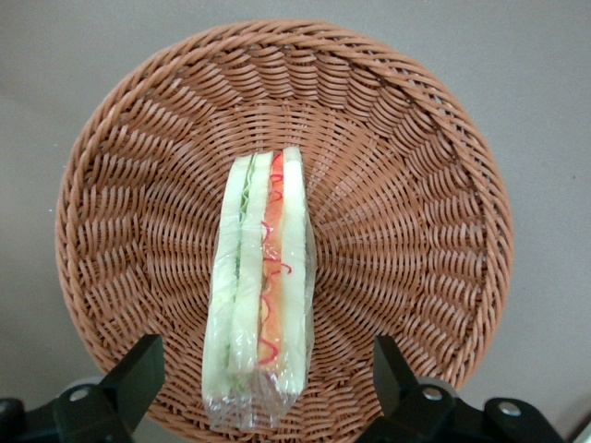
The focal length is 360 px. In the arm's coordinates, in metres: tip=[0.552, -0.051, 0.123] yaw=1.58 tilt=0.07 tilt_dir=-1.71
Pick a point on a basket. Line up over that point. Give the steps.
Basket: at (406, 203)
Going straight down, the gripper lands at: (273, 334)
Gap right in the picture ≈ 0.084 m
Gap up in the picture ≈ 0.052 m
Picture right, in the arm's axes = (cos(yaw), sin(yaw)) = (cos(1.58), sin(1.58)) = (-0.009, 1.000)
Picture up, in the arm's axes = (-sin(yaw), cos(yaw)) = (-1.000, -0.009)
Move = gap right * picture right + gap up * picture up = 0.084 * (-0.009, 1.000) + 0.052 * (-1.000, -0.009) = (-0.053, 0.084) m
New position = tip + move = (0.552, -0.051) + (-0.053, 0.084) = (0.499, 0.033) m
Distance to move = sqrt((-0.053)^2 + 0.084^2) = 0.099 m
Lined up to begin with (within 0.02 m)? 0.099 >= 0.02, so no
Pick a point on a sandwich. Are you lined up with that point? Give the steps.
Sandwich: at (259, 294)
Going straight down, the gripper lands at: (273, 334)
Gap right in the picture ≈ -0.009 m
Gap up in the picture ≈ 0.015 m
Picture right, in the arm's axes = (cos(yaw), sin(yaw)) = (cos(1.58), sin(1.58)) = (-0.009, 1.000)
Picture up, in the arm's axes = (-sin(yaw), cos(yaw)) = (-1.000, -0.009)
Move = gap right * picture right + gap up * picture up = -0.009 * (-0.009, 1.000) + 0.015 * (-1.000, -0.009) = (-0.015, -0.009) m
New position = tip + move = (0.552, -0.051) + (-0.015, -0.009) = (0.537, -0.060) m
Distance to move = sqrt((-0.015)^2 + (-0.009)^2) = 0.017 m
Lined up (within 0.02 m)? 0.017 < 0.02, so yes
